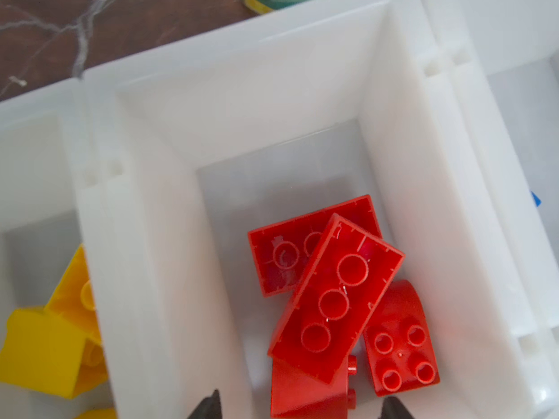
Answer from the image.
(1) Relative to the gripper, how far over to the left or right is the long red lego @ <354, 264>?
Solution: right by 2.4 cm
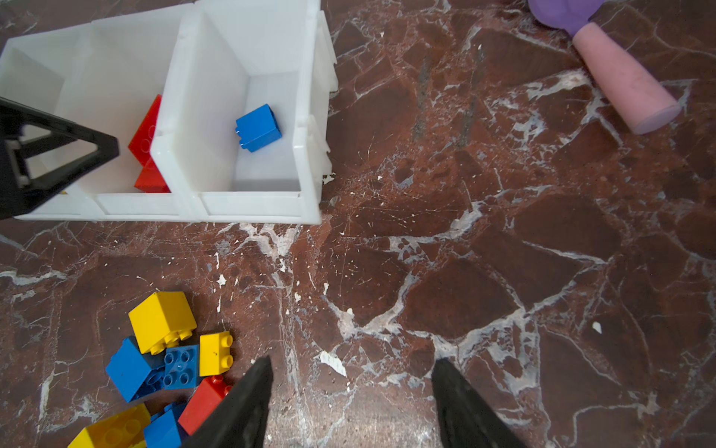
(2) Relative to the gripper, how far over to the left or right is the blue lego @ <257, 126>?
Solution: left by 9.9 cm
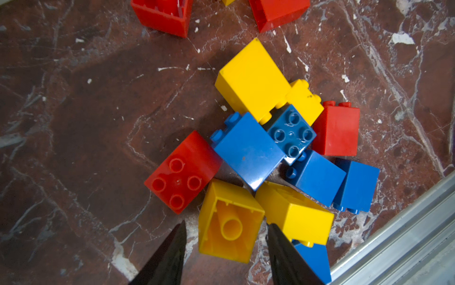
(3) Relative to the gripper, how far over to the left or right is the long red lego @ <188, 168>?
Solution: left by 2.5 cm
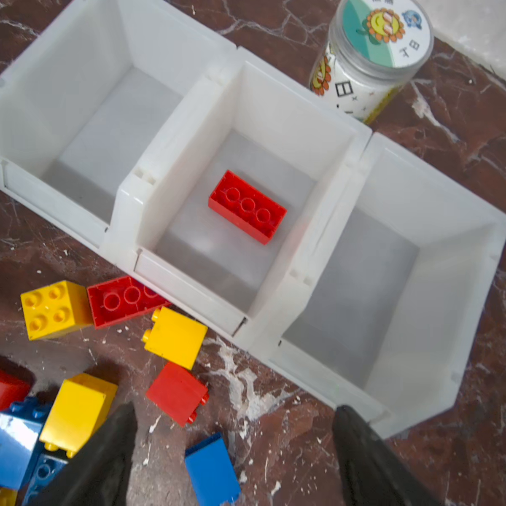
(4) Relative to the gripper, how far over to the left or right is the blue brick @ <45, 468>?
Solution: left by 13.2 cm
